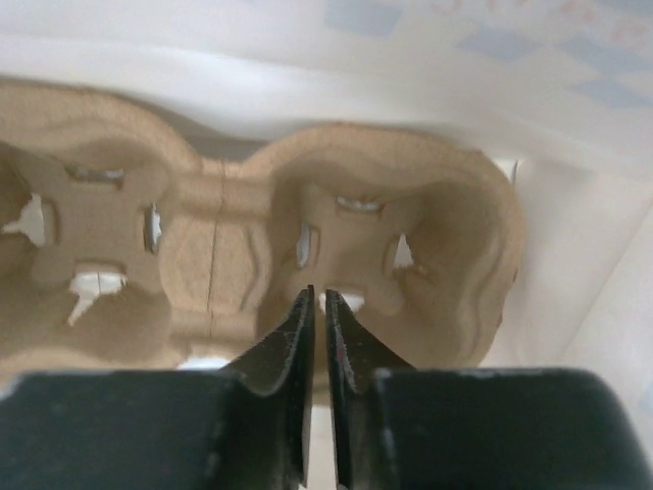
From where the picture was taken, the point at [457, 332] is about 0.162 m away.
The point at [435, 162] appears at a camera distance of 0.146 m.
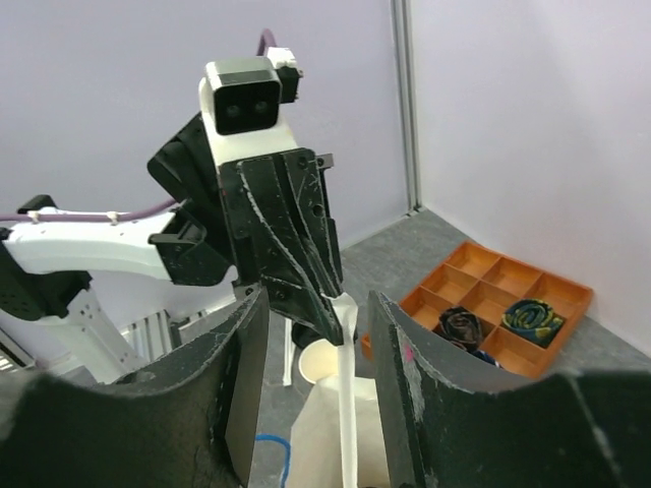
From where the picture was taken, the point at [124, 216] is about 0.398 m away.
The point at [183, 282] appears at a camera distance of 0.387 m.
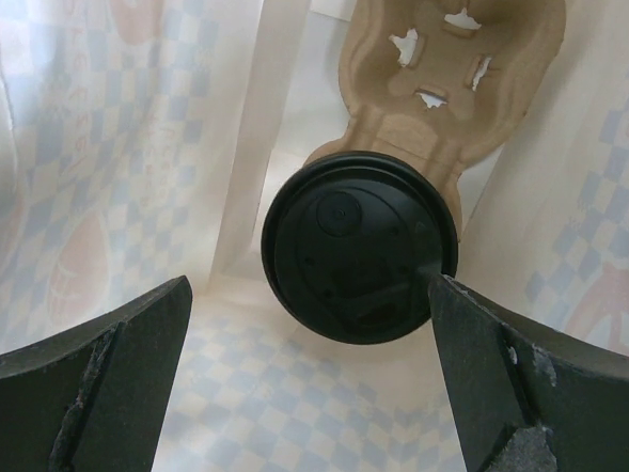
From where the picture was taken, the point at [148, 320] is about 0.112 m away.
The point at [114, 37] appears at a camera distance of 0.139 m.
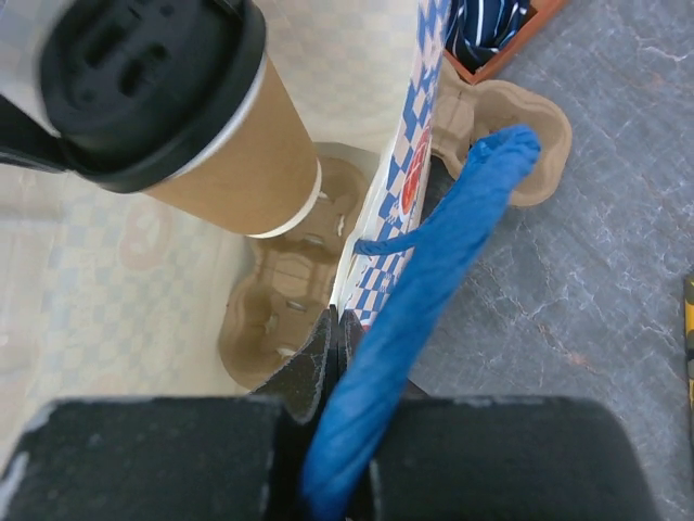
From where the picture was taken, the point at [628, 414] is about 0.416 m away.
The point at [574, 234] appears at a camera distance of 0.419 m.
